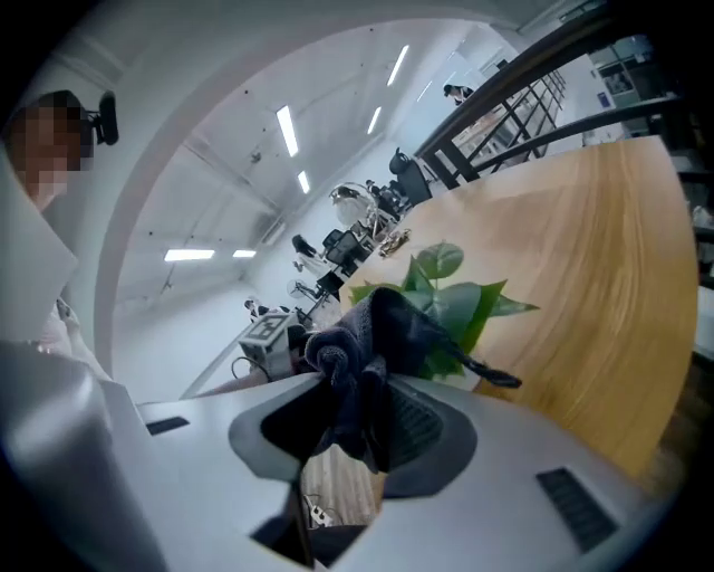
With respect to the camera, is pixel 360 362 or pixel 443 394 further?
pixel 360 362

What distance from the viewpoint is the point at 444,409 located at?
5.9 cm

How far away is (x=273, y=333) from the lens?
18.6cm

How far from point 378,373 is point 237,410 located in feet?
0.235

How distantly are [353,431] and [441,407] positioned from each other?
0.061 metres

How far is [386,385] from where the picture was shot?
86mm

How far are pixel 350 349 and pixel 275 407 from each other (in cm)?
5.0

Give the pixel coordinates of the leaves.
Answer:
[456,297]

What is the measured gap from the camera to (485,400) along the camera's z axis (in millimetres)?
59

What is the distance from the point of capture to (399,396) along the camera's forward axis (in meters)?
0.078

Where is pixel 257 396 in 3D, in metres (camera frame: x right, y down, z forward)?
(-0.049, 0.050, 0.066)

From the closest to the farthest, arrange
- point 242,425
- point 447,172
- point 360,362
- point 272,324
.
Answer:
point 242,425 < point 360,362 < point 272,324 < point 447,172

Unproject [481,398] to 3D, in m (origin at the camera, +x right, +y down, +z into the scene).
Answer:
(0.057, 0.050, 0.061)

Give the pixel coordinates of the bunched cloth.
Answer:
(374,334)

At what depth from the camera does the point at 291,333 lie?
196 mm

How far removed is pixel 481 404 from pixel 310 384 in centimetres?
8.4

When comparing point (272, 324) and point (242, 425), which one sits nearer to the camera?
point (242, 425)

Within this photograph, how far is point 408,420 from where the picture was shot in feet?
0.235

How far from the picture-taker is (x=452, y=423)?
0.050 m
